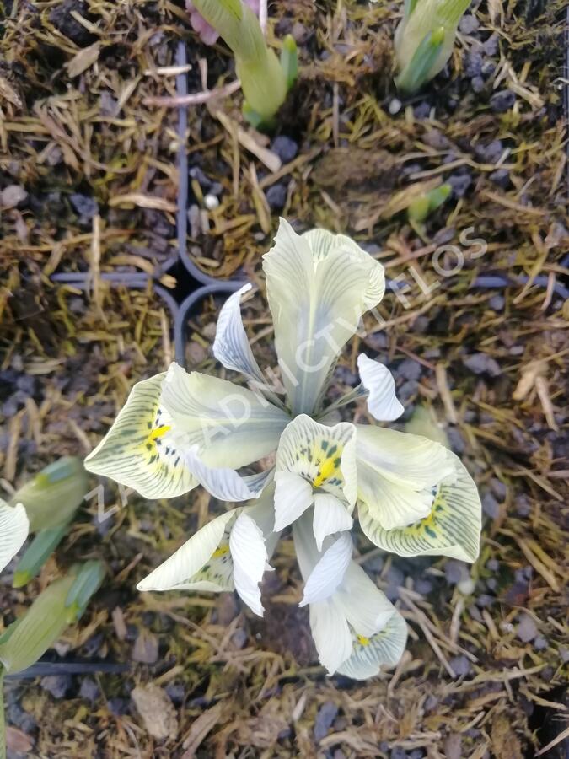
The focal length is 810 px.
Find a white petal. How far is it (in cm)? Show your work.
Location: (315, 305)
Opposite edges: (300, 411), (327, 233)
Span in pixels = sqrt((327 - 300)^2 + (411 - 233)^2) = 180 px
Actual span ≈ 3.7 cm
Distance from the camera = focal length * actual span / span in pixels = 810 * 3.7 / 180 = 16.6 cm
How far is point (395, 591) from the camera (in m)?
0.206
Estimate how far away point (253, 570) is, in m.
0.146
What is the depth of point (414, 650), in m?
0.207
